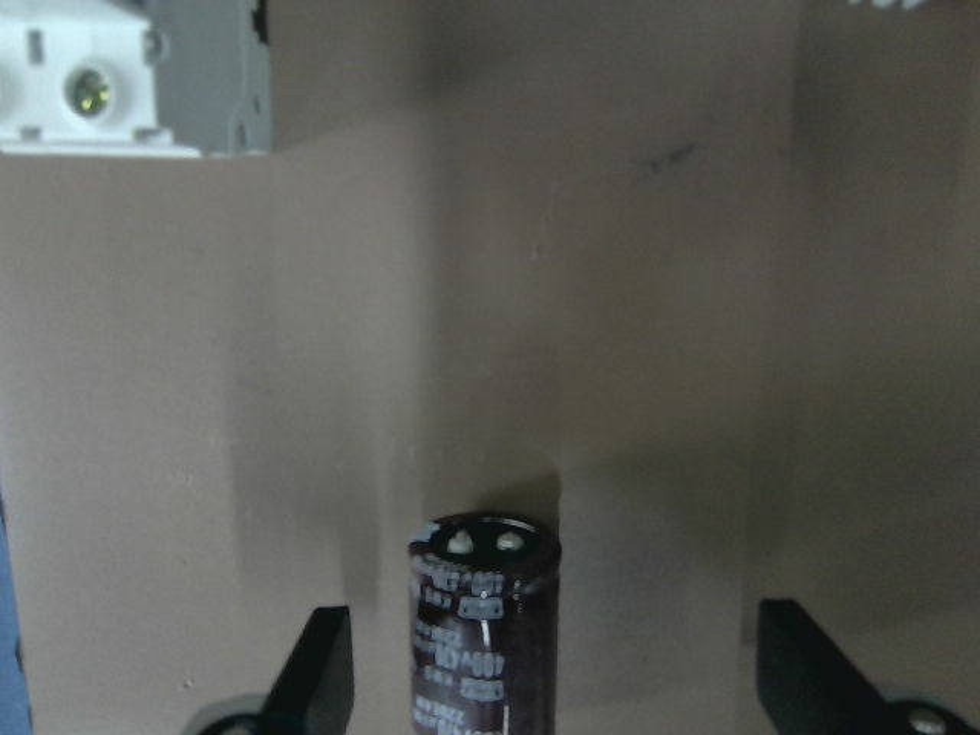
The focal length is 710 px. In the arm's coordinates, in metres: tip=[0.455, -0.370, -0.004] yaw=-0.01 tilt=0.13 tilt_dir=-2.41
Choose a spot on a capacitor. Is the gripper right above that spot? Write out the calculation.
Capacitor: pixel (483, 628)
Going straight down, the gripper lands at: (549, 624)
Error right in the picture: about -0.011 m
Error up in the picture: about 0.017 m
Picture right, in the arm's axes = (cos(yaw), sin(yaw)) = (cos(-0.01), sin(-0.01)) = (1.000, -0.010)
Picture up, in the arm's axes = (-sin(yaw), cos(yaw)) = (0.010, 1.000)
Move = error right * picture right + error up * picture up = -0.011 * (1.000, -0.010) + 0.017 * (0.010, 1.000) = (-0.011, 0.017) m
Target = tip + move = (0.455, -0.370) + (-0.011, 0.017) = (0.444, -0.353) m
Length of the move = sqrt((-0.011)^2 + 0.017^2) = 0.02025 m
Lined up (within 0.02 m)? 0.02025 >= 0.02, so no
